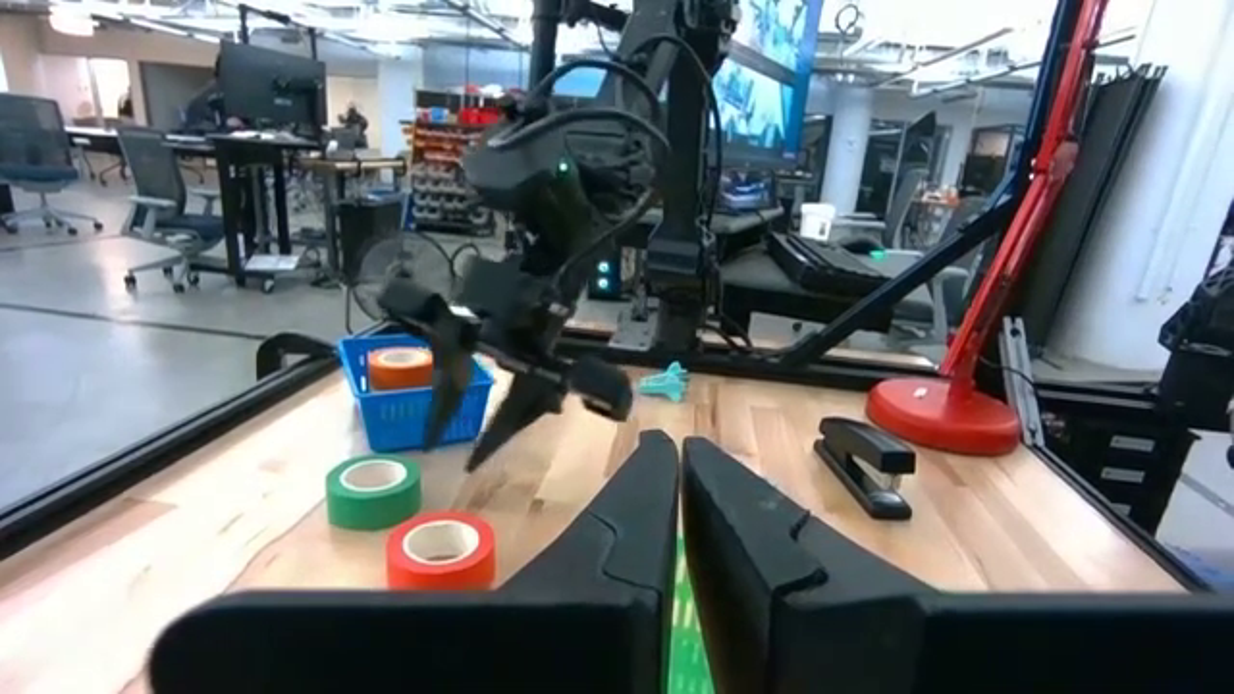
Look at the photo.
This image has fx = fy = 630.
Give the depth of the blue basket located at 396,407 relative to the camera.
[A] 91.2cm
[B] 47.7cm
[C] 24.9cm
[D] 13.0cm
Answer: [B] 47.7cm
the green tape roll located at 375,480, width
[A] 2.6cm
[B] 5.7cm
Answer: [B] 5.7cm
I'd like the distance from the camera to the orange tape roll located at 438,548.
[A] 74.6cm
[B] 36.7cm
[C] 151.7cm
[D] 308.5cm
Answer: [B] 36.7cm
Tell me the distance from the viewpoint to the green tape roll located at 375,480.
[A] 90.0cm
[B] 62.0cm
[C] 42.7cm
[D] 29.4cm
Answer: [C] 42.7cm
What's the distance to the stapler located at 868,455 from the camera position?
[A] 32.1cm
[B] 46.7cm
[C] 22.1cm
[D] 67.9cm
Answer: [B] 46.7cm
